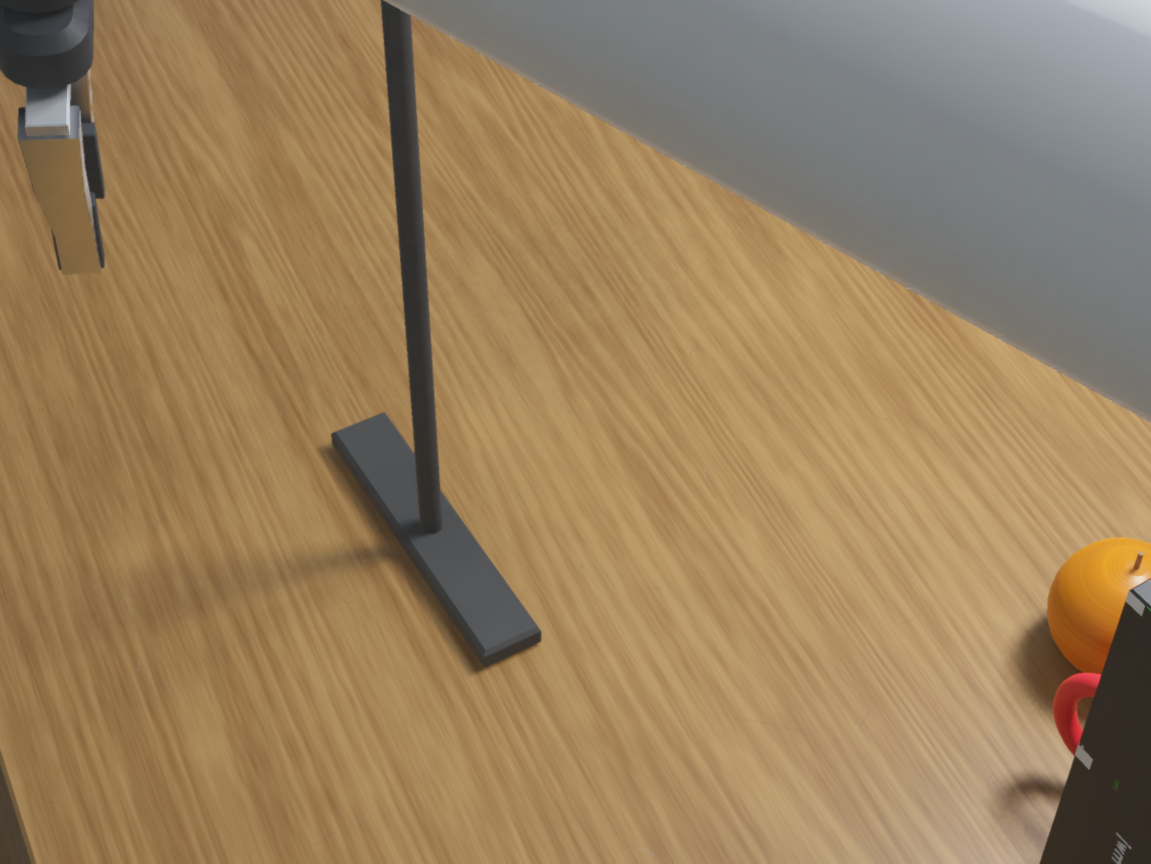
How far from the camera would you say the surface at [295, 124] is? In centimetres, please. Digits only.

120.5

Depth to the surface at [375, 485], please. In centimetres, please. Digits only.

99.7

I'm wondering how far the surface at [580, 107] is from the surface at [1003, 287]. In centimetres, please. Digits only.

12.5

